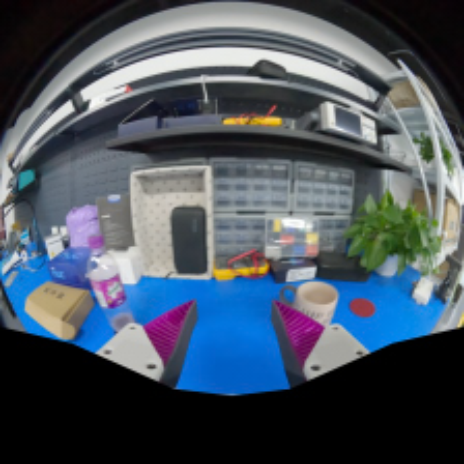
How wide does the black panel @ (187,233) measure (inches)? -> 4.0
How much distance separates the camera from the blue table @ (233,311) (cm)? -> 41.6
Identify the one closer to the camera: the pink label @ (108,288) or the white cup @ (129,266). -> pink label
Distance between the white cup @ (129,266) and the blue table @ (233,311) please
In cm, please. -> 34.1
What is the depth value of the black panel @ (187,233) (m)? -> 0.522
